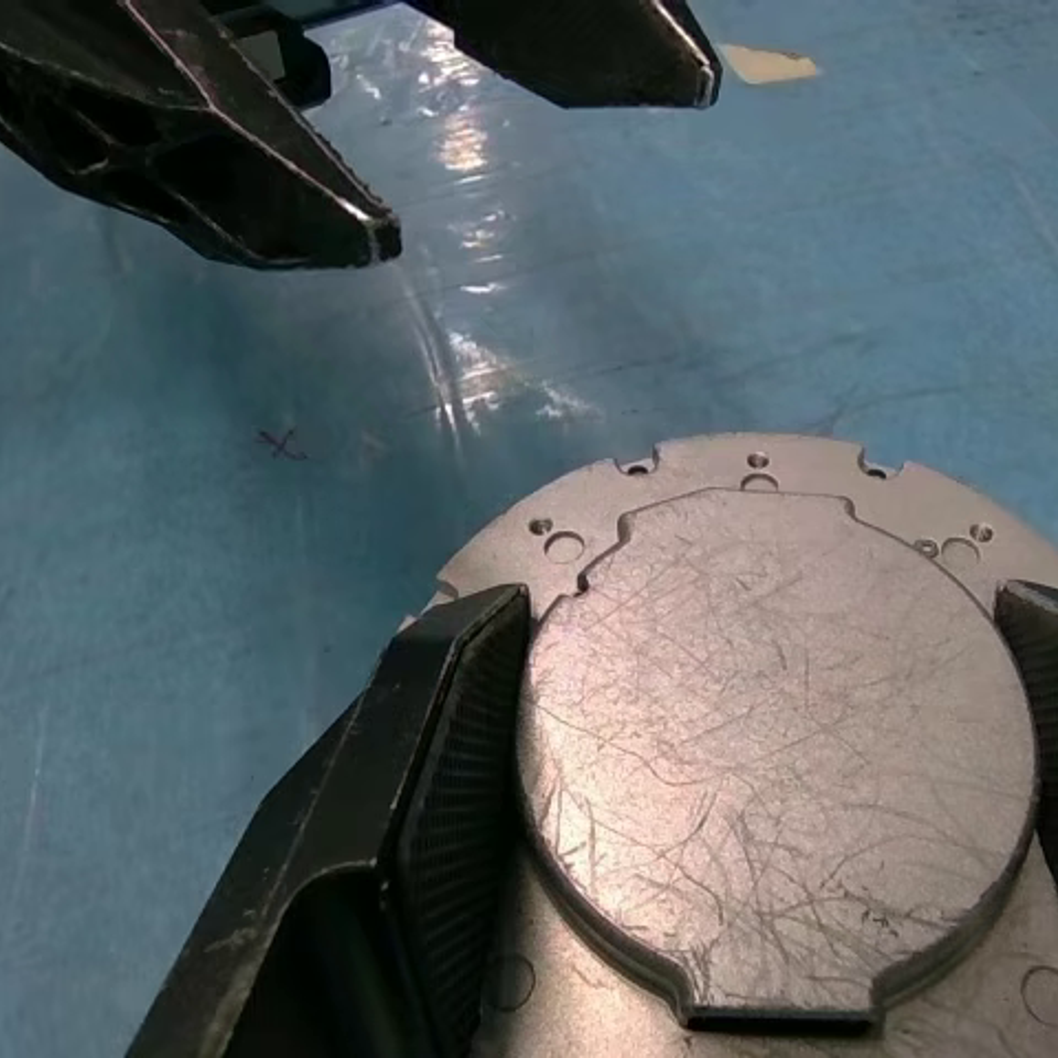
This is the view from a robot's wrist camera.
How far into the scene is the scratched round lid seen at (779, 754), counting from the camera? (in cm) 8.2
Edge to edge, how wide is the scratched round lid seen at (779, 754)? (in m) 0.051
